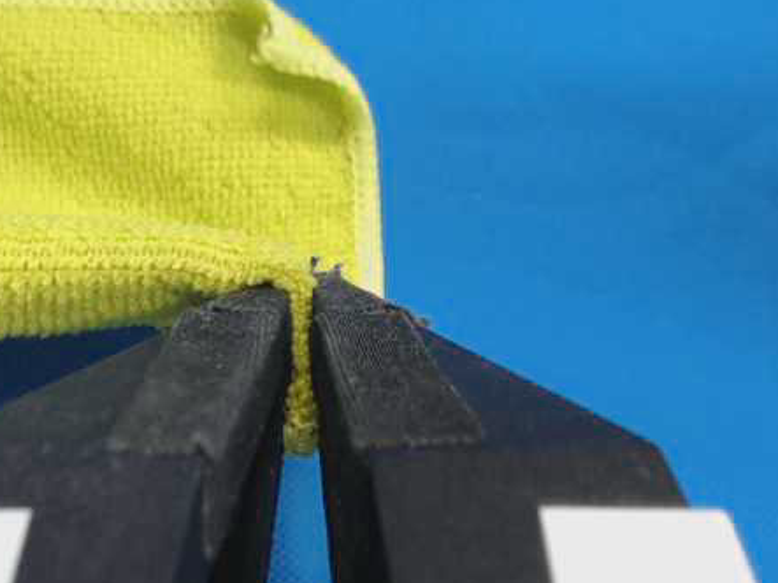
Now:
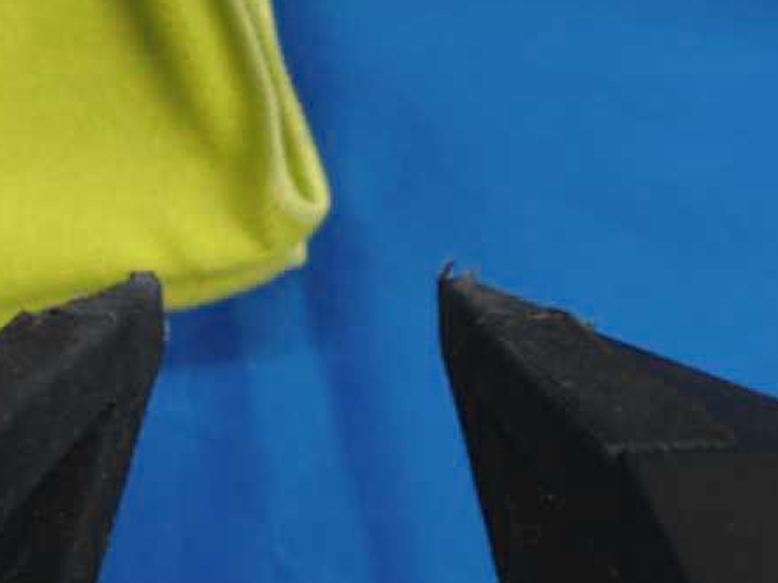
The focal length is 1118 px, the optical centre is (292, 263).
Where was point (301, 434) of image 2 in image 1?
out of view
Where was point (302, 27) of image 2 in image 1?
hidden
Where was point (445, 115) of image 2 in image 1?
hidden
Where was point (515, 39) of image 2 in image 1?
[526, 303]
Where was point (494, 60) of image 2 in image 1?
[495, 331]
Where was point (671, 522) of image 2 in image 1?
on the gripper
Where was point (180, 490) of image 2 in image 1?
out of view
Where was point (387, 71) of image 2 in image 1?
hidden
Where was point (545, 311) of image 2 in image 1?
on the gripper
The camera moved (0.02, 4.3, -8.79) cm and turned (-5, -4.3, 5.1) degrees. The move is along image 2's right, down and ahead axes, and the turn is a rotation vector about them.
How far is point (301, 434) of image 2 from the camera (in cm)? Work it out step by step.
In image 1: out of view, so can't triangulate
Estimated depth ≈ 26.9 cm
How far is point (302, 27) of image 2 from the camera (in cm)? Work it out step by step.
In image 1: hidden, so can't triangulate
Estimated depth ≈ 28.9 cm
